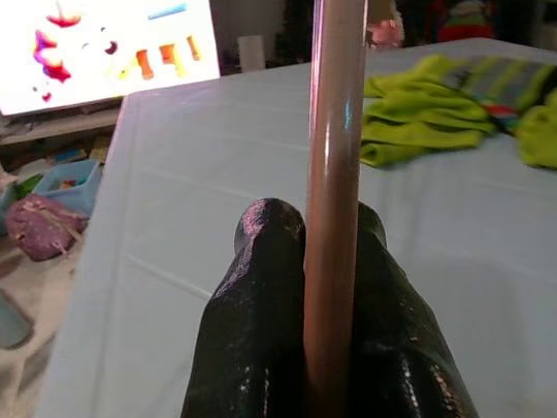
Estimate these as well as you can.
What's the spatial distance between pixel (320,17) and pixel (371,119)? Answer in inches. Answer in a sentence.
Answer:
The distance of pixel (320,17) from pixel (371,119) is about 16.8 in.
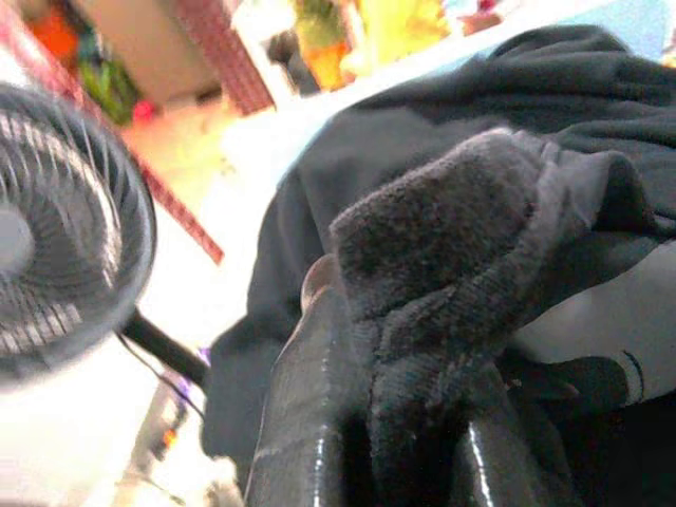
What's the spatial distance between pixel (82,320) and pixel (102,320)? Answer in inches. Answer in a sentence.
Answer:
The distance of pixel (82,320) from pixel (102,320) is about 0.7 in.
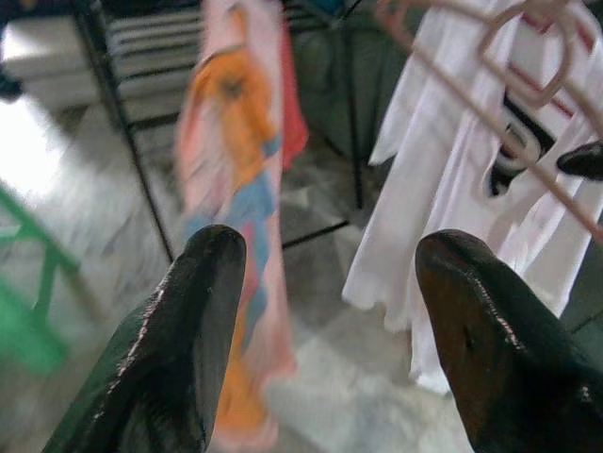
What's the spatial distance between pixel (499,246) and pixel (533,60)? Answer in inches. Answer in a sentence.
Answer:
The distance of pixel (499,246) from pixel (533,60) is about 9.4 in.
